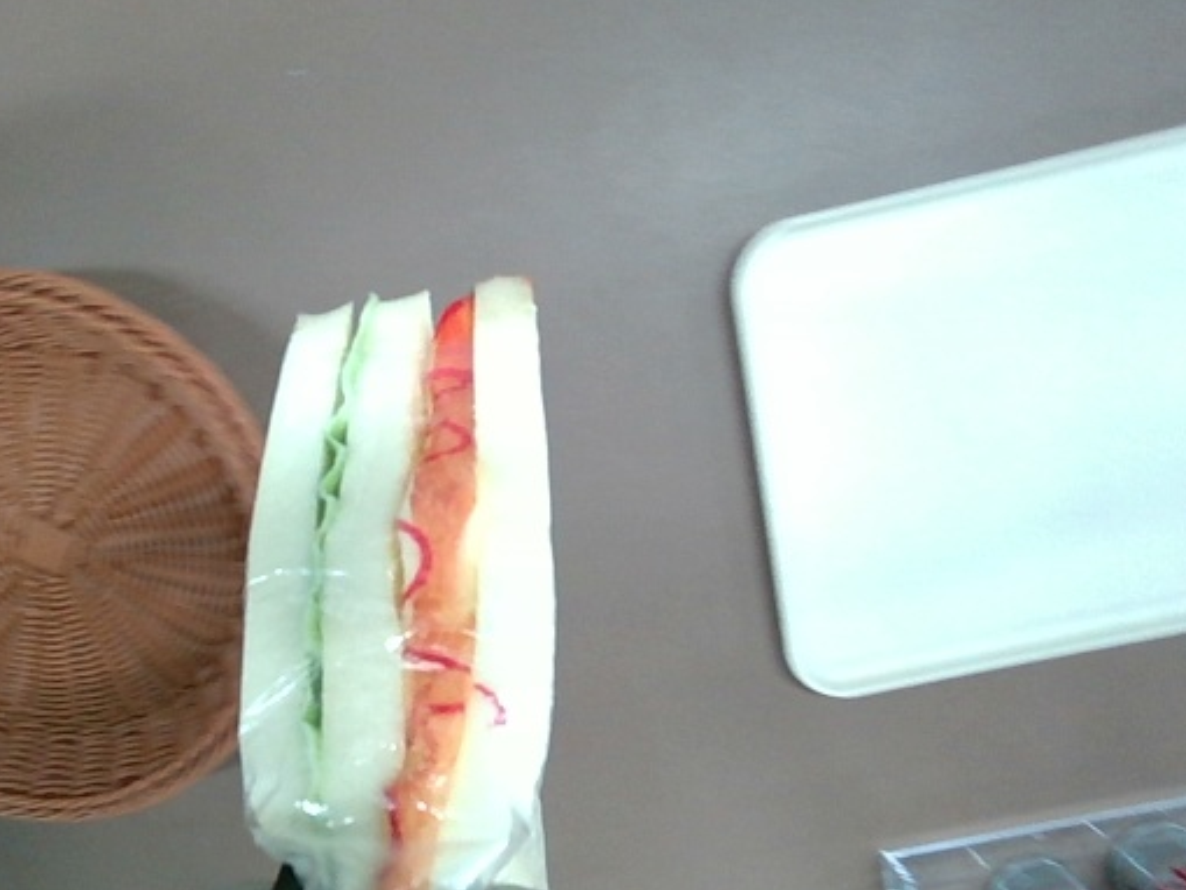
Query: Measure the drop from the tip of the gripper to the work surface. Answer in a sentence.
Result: The fingertips are 0.348m off the work surface.
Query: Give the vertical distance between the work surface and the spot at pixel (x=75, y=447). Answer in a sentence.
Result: Measured up from the work surface, the spot at pixel (x=75, y=447) is at 0.018m.
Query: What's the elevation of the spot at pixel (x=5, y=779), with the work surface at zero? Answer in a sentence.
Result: Measured up from the work surface, the spot at pixel (x=5, y=779) is at 0.046m.
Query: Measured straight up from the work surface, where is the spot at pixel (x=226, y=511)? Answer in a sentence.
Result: Measured up from the work surface, the spot at pixel (x=226, y=511) is at 0.017m.
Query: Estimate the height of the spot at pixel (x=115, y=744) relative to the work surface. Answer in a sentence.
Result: Measured up from the work surface, the spot at pixel (x=115, y=744) is at 0.028m.
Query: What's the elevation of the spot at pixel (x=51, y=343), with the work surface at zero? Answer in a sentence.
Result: Measured up from the work surface, the spot at pixel (x=51, y=343) is at 0.020m.
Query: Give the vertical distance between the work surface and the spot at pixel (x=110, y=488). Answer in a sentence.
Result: Relative to the work surface, the height of the spot at pixel (x=110, y=488) is 0.017m.
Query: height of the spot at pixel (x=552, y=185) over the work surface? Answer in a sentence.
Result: Relative to the work surface, the height of the spot at pixel (x=552, y=185) is 0.000m.
